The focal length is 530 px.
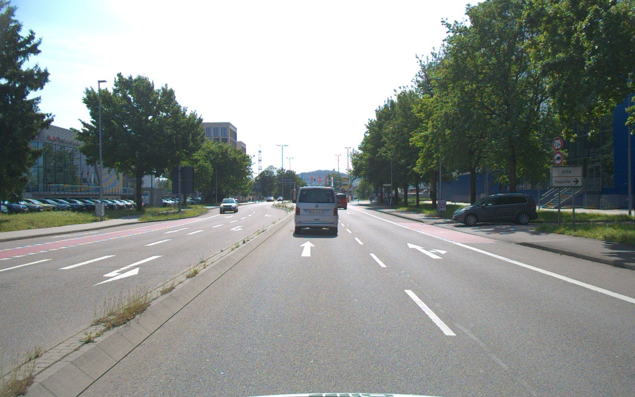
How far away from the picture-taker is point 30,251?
18.3m

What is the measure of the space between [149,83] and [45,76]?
24626 millimetres

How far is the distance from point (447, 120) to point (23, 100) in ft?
88.6

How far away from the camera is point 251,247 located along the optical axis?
1552 cm

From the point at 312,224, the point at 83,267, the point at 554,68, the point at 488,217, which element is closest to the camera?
the point at 83,267

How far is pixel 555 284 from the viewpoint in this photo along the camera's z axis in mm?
9838

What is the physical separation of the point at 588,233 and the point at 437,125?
72.7 feet

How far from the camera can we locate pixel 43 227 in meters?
31.8

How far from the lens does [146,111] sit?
54.5 metres

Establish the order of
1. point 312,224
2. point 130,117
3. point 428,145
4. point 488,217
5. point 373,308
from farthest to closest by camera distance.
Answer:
point 130,117 → point 428,145 → point 488,217 → point 312,224 → point 373,308

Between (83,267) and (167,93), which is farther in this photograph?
(167,93)

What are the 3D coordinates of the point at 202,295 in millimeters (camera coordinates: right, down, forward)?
(-1865, 1486, 8296)

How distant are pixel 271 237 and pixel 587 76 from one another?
41.5ft

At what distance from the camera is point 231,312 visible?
7.16 meters

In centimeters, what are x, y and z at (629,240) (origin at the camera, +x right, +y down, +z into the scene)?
(980, 137, 1709)

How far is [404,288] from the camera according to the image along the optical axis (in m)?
9.21

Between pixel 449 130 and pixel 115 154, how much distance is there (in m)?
34.1

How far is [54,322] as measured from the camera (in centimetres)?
673

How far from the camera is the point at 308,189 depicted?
21768mm

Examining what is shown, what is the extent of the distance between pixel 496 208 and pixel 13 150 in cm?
2751

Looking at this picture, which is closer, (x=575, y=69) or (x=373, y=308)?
(x=373, y=308)

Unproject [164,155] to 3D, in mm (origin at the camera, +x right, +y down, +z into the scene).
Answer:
(-15791, -3781, 53149)
